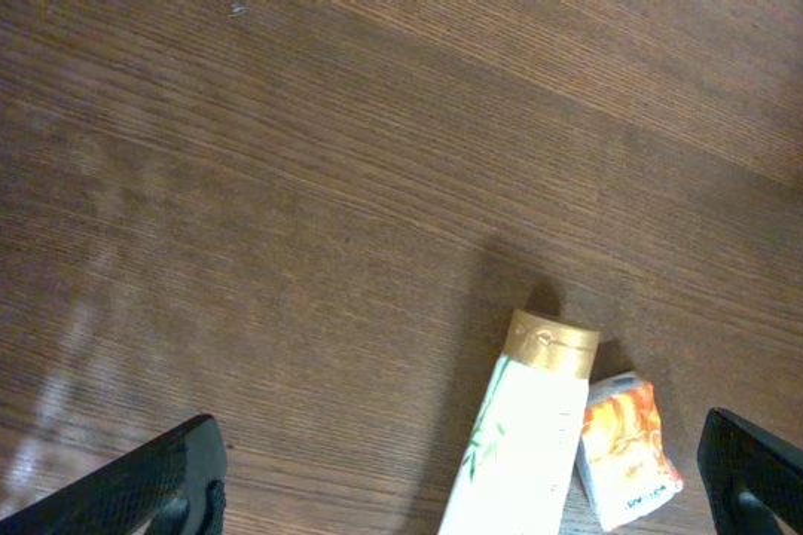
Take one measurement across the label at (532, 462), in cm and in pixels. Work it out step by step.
Physical span ≈ 5.4 cm
Opposite edges: (469, 444), (570, 474)
Apparent span = √((570 − 469)² + (474 − 444)²) = 105 px
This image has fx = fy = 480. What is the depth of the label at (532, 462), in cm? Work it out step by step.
Distance = focal length × physical span / apparent span = 480 × 5.4 / 105 = 24.7 cm
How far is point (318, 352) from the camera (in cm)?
26.7
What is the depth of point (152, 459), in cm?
7.3
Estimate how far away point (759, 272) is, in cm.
31.2
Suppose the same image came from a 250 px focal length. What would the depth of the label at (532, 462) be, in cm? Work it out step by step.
Distance = focal length × physical span / apparent span = 250 × 5.4 / 105 = 12.9 cm
